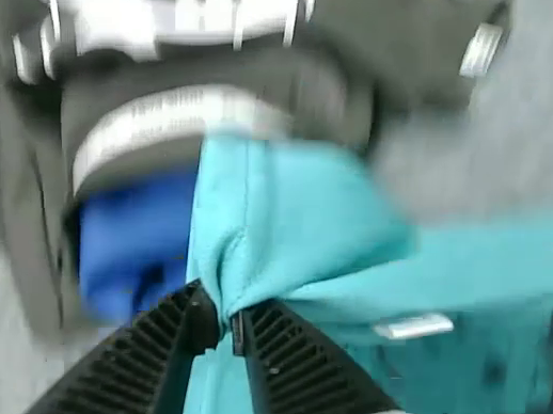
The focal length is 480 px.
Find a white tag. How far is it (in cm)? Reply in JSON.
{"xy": [480, 50], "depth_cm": 25.4}
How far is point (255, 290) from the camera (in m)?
0.13
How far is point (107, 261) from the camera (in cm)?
17.2
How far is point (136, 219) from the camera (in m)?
0.18
